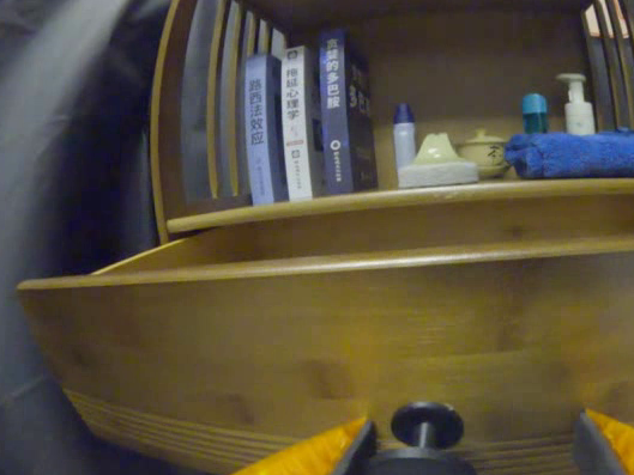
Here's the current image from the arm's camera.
Determine whether the drawer near (465, 329) is positioned at a distance of less than 0.06 meters from the camera. True or false?
false

Work out how far the spot at pixel (616, 292) is from the camera's viewpoint. [meters] Digits only.
0.094

From where this photo was taken, how far away is the blue towel near (597, 153) (meters)? Digits only.
0.285

